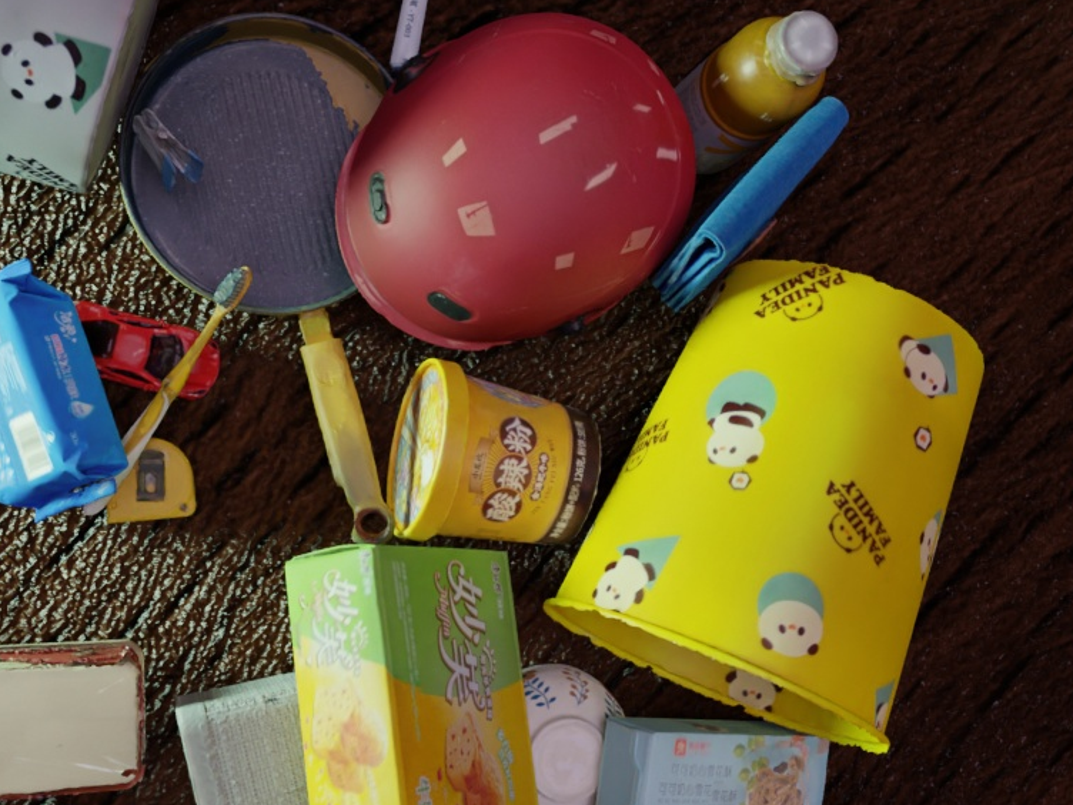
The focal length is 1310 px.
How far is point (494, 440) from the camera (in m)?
0.81
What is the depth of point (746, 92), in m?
0.82
